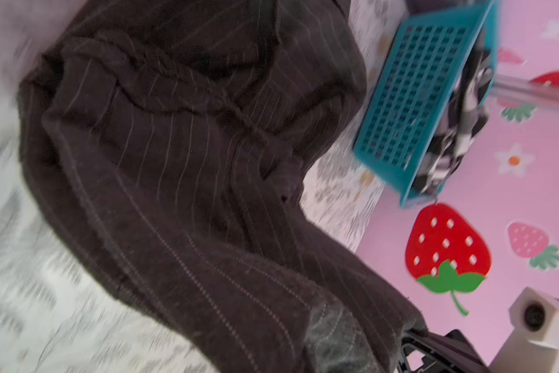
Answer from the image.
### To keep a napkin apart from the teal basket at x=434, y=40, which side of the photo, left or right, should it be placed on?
Left

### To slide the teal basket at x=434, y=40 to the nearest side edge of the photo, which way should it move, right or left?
Right

